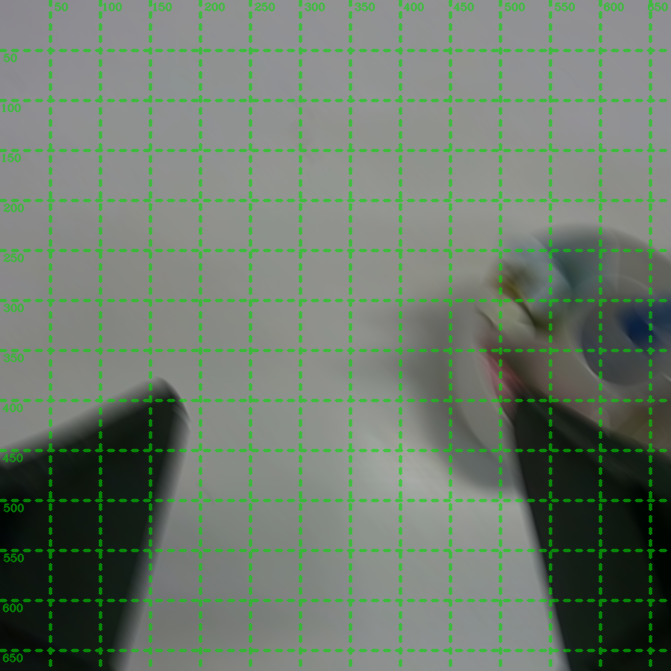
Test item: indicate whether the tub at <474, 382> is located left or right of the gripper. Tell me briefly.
The side of the gripper that the tub at <474, 382> is on is the right.
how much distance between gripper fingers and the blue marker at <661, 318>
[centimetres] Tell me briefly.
Straight-line range from the fingertips to the blue marker at <661, 318>: 20.6 cm.
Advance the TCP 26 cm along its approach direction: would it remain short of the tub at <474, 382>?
No.
